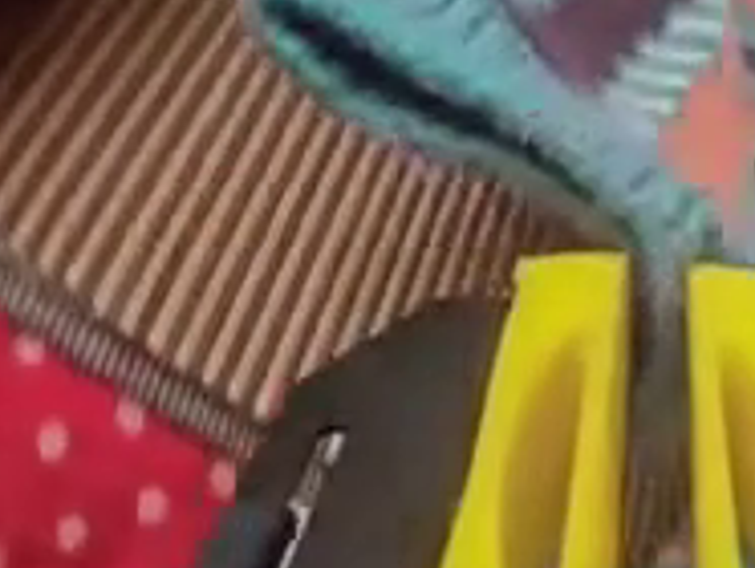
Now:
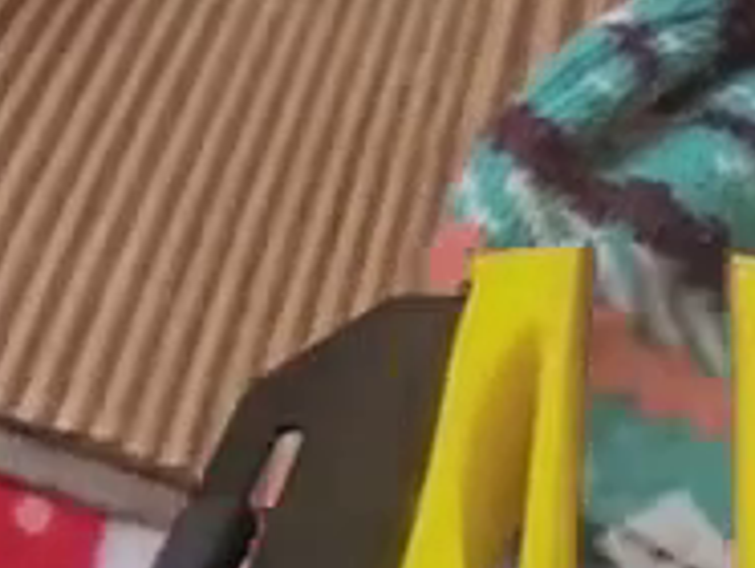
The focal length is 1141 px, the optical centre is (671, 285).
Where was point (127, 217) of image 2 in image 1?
[315, 242]
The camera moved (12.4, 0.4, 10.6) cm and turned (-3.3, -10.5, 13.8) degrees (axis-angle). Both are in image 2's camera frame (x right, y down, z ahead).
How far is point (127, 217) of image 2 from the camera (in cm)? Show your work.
Same point in image 1: (315, 242)
Lens distortion: too large to triangulate
Depth ≈ 37.1 cm
